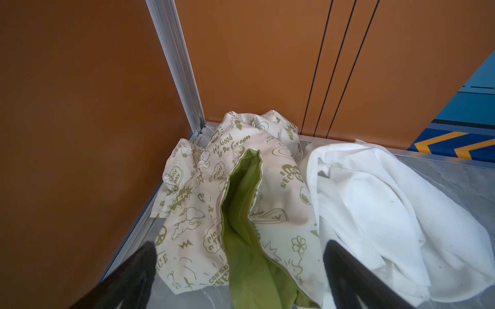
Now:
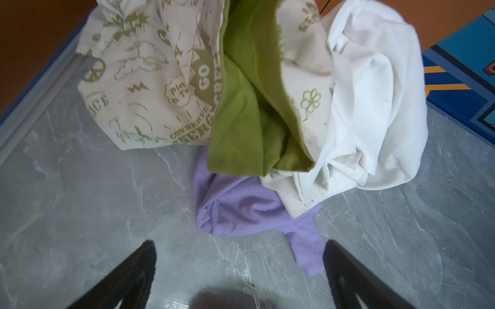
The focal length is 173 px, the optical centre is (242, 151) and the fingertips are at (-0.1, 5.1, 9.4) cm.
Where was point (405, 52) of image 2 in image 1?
[378, 166]
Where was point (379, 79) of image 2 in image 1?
[372, 188]
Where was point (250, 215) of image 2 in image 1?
out of view
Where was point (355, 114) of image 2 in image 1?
[363, 227]
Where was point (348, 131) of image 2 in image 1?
[362, 245]
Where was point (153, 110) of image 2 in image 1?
[195, 261]
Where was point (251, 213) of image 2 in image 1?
out of view
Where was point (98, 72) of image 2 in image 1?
[162, 236]
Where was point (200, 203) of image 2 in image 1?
out of view
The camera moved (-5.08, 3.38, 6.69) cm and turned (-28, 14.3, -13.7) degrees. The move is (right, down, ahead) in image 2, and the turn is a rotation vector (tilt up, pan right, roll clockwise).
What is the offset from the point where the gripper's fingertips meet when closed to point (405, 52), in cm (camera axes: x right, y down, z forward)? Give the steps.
In image 1: (378, 166)
Lens distortion: small
Without the rotation = (378, 166) rotated by (28, -14.3, 13.7) degrees = (325, 107)
Disparity in x = 325 − 405 = -80 px
Pixels from centre = 325 − 242 = 83 px
Depth = (focal length × move right − pixels from centre × move ahead) / disparity = (173 × (-5.08) − 83 × 6.69) / (-80) = (-878.84 − 555.27) / (-80) = -1434.11 / (-80) = 17.9 cm
Right of the camera ≈ 16.9 cm
Down from the camera ≈ -9.7 cm
From the fingertips = (right, down, depth) − fingertips = (16.9, -9.7, 17.9) − (-0.1, 5.1, 9.4) = (17.0, -14.8, 8.5) cm
Between the fingers? no
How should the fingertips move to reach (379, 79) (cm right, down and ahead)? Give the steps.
In image 1: (372, 188)
Lens distortion: small
Without the rotation = (372, 188) rotated by (28, -14.3, 13.7) degrees = (312, 124)
Disparity in x = 312 − 379 = -67 px
Pixels from centre = 312 − 242 = 70 px
Depth = (focal length × move right − pixels from centre × move ahead) / disparity = (173 × (-5.08) − 70 × 6.69) / (-67) = (-878.84 − 468.3) / (-67) = -1347.14 / (-67) = 20.1 cm
Right of the camera ≈ 16.0 cm
Down from the camera ≈ -7.8 cm
From the fingertips = (right, down, depth) − fingertips = (16.0, -7.8, 20.1) − (-0.1, 5.1, 9.4) = (16.1, -12.9, 10.7) cm
Between the fingers? no
